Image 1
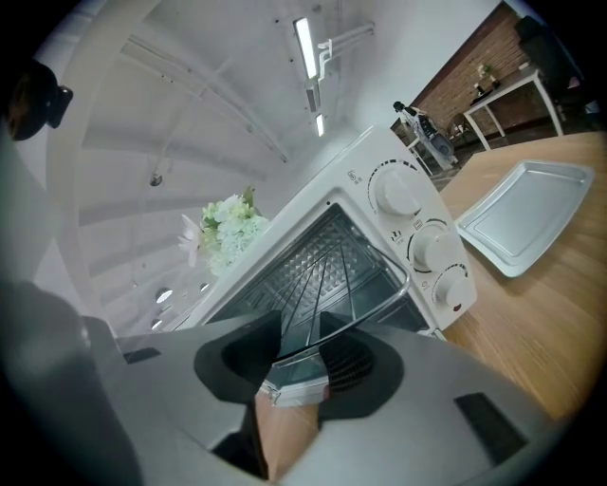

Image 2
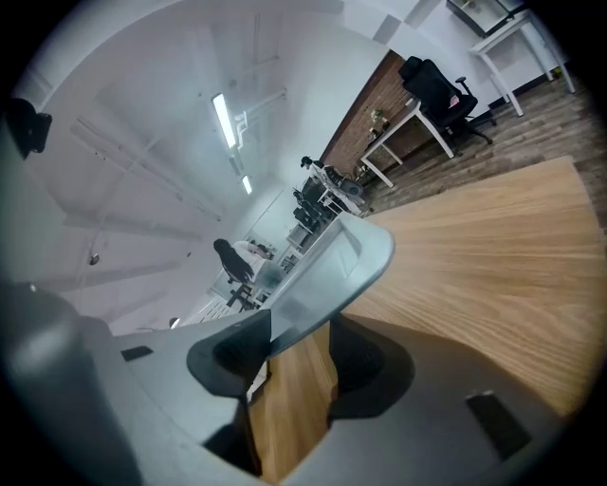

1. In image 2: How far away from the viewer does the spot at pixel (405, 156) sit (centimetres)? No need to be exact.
205 cm
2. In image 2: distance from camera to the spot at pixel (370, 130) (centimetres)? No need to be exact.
196 cm
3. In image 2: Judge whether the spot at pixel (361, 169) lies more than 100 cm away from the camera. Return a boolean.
True
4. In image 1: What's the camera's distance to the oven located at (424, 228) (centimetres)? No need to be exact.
10 cm
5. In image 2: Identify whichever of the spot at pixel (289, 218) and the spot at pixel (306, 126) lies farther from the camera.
The spot at pixel (289, 218)
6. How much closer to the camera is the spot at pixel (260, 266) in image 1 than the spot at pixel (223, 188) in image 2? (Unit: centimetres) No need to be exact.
404 cm
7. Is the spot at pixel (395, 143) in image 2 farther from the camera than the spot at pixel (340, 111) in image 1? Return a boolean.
False
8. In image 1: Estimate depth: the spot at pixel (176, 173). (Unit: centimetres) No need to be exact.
229 cm
